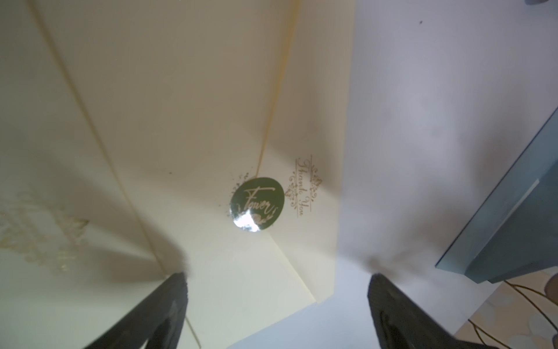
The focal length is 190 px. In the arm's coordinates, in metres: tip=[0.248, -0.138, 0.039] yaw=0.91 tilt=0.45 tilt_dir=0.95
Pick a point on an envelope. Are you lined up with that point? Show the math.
Envelope: pixel (171, 79)
Spot straight below the gripper: (257, 242)
Offset right in the picture ≈ -0.028 m
Offset up in the picture ≈ 0.086 m
Picture right, in the arm's axes = (cos(yaw), sin(yaw)) = (cos(0.91), sin(0.91)) = (0.614, 0.790)
Picture up, in the arm's axes = (-sin(yaw), cos(yaw)) = (-0.790, 0.614)
Move = offset right × picture right + offset up × picture up = -0.028 × (0.614, 0.790) + 0.086 × (-0.790, 0.614) = (-0.085, 0.031) m
New position = tip + move = (0.248, -0.138) + (-0.085, 0.031) = (0.163, -0.107) m
Distance to move = √((-0.085)² + 0.031²) = 0.090 m
Lined up (within 0.02 m)? 0.090 ≥ 0.02, so no
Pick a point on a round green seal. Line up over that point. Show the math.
Round green seal: pixel (258, 198)
Spot straight below the gripper: (257, 242)
Offset right in the picture ≈ 0.002 m
Offset up in the picture ≈ 0.030 m
Picture right, in the arm's axes = (cos(yaw), sin(yaw)) = (cos(0.91), sin(0.91)) = (0.614, 0.790)
Picture up, in the arm's axes = (-sin(yaw), cos(yaw)) = (-0.790, 0.614)
Move = offset right × picture right + offset up × picture up = 0.002 × (0.614, 0.790) + 0.030 × (-0.790, 0.614) = (-0.022, 0.020) m
New position = tip + move = (0.248, -0.138) + (-0.022, 0.020) = (0.226, -0.118) m
Distance to move = √((-0.022)² + 0.020²) = 0.030 m
Lined up to begin with (within 0.02 m)? 0.030 ≥ 0.02, so no
